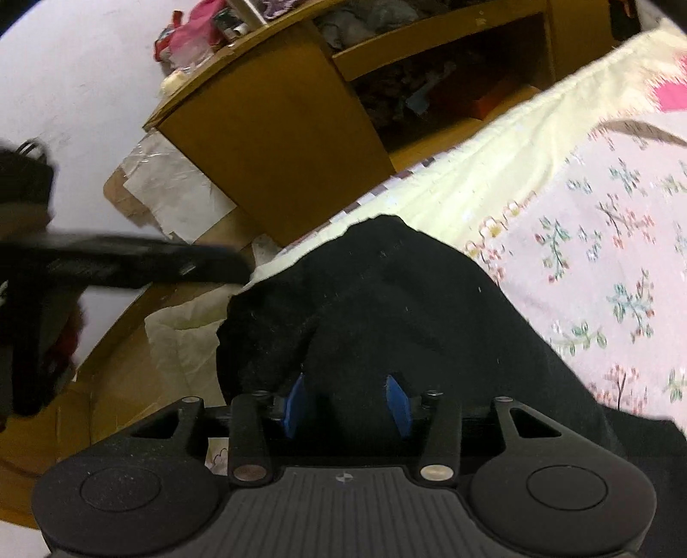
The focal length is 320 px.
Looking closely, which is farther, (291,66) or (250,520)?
(291,66)

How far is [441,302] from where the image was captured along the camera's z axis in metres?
0.19

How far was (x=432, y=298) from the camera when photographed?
19.6cm

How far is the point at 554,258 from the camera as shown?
21.3 cm

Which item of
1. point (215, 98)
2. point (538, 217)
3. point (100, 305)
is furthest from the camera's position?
point (100, 305)

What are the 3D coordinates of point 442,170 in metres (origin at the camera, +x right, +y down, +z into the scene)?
(0.092, -0.126, 0.282)

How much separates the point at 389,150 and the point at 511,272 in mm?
778

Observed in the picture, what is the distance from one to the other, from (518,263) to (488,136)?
159 millimetres

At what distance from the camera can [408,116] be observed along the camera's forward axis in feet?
2.92

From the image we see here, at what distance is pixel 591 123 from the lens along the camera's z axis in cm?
23.0

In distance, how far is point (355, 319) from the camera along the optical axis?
0.602ft

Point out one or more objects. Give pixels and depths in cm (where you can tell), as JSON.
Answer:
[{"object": "blurred black bar", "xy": [129, 258]}, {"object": "pants", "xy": [387, 301], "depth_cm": 19.5}]

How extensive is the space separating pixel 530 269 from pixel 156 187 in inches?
39.06

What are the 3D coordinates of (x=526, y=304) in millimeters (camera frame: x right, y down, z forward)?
(132, 4, 209)

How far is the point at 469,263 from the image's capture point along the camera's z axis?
0.20 metres

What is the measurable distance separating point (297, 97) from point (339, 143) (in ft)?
0.49

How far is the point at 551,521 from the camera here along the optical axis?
0.04m

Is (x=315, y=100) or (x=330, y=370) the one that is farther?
(x=315, y=100)
